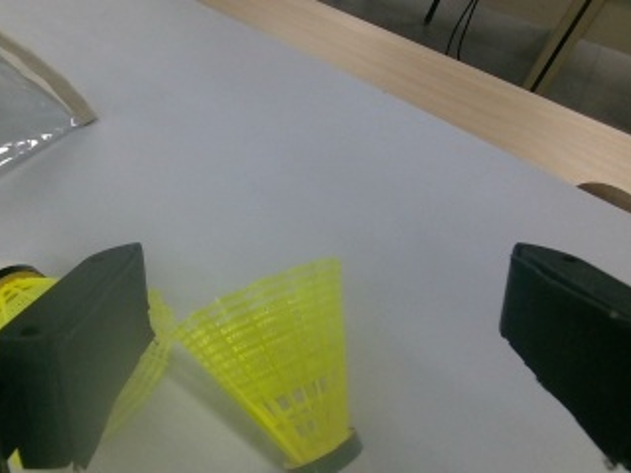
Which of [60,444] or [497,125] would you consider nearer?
[60,444]

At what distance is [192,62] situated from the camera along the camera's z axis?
11.12 inches

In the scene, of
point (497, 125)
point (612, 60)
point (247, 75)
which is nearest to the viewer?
point (247, 75)

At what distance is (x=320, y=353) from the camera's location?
0.447ft

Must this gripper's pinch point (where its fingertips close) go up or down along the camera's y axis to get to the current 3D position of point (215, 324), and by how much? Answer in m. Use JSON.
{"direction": "down", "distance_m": 0.021}

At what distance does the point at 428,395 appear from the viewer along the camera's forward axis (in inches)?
6.87

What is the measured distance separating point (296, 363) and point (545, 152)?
0.248 metres

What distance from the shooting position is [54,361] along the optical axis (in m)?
0.058

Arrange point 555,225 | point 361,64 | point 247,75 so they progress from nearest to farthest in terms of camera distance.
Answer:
point 555,225 → point 247,75 → point 361,64

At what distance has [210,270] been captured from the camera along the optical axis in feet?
0.642

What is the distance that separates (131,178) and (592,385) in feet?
0.700

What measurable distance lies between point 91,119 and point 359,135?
15.7cm

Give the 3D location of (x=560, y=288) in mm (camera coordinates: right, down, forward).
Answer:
(45, 10, 82)

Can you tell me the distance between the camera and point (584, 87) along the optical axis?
1.487 m

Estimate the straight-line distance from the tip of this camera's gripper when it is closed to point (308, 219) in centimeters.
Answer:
10.6

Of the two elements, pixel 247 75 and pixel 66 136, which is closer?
pixel 66 136

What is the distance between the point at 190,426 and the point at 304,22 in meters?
0.328

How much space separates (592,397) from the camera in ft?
0.251

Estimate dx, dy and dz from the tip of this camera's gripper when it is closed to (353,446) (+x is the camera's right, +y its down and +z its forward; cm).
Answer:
(1.1, 6.0, 2.4)

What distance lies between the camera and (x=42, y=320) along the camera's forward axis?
6.2 cm

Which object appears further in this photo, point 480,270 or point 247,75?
point 247,75

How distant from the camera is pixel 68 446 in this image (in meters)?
0.062

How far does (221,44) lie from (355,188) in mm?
154

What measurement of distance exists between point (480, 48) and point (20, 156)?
4.961ft

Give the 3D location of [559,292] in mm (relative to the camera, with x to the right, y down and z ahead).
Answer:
(45, 10, 82)

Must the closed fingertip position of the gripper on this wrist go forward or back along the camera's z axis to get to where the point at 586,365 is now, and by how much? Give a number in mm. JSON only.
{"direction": "back", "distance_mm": 36}

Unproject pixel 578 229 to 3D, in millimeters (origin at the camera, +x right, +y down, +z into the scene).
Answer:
(136, -4, 231)
